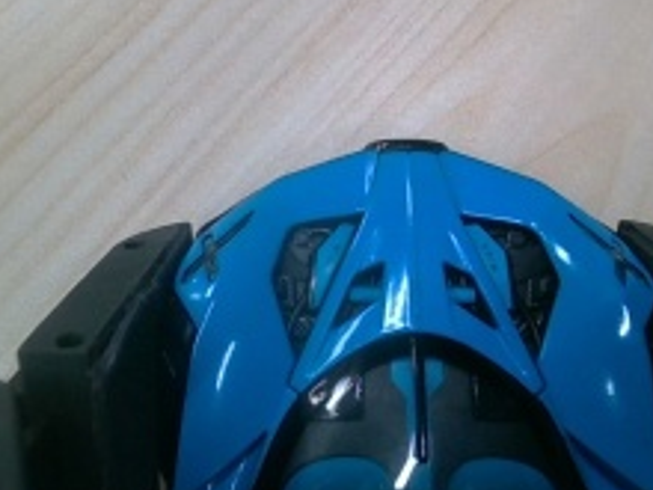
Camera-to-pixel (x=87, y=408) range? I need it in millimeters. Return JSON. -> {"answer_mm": 67}
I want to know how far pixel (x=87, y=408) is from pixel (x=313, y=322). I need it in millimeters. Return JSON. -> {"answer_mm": 25}
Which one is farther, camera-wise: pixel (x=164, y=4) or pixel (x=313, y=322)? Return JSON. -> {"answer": "pixel (x=164, y=4)"}
